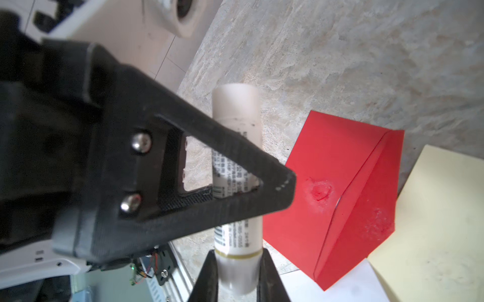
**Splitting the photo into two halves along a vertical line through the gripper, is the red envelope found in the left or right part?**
right

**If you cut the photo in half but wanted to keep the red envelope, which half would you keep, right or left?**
right

